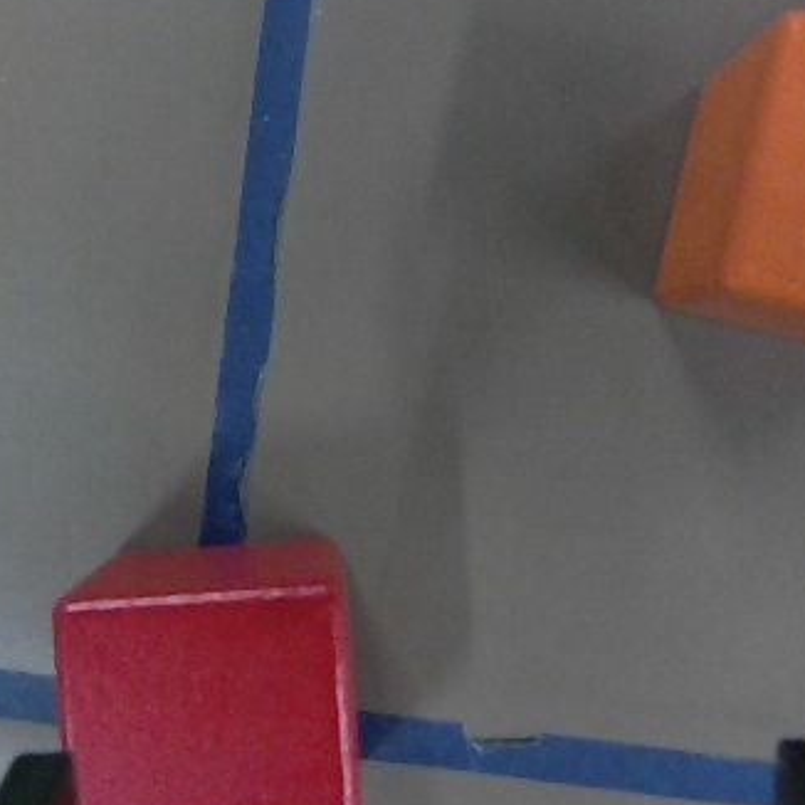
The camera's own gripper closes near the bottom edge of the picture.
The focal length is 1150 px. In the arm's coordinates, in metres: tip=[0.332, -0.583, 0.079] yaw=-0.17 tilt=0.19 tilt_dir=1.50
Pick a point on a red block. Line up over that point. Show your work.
Red block: pixel (206, 655)
Going straight down, the gripper lands at: (400, 664)
Offset right in the image ≈ -0.034 m
Offset up in the image ≈ 0.011 m
Image right, in the arm's axes = (cos(yaw), sin(yaw)) = (cos(-0.17), sin(-0.17)) = (0.986, -0.169)
Image up, in the arm's axes = (-sin(yaw), cos(yaw)) = (0.169, 0.986)
Move = offset right · image right + offset up · image up = -0.034 · (0.986, -0.169) + 0.011 · (0.169, 0.986) = (-0.032, 0.017) m
Goal = tip + move = (0.332, -0.583) + (-0.032, 0.017) = (0.300, -0.566) m
Length of the move = √((-0.032)² + 0.017²) = 0.036 m
Already lined up (within 0.02 m)? 0.036 ≥ 0.02, so no
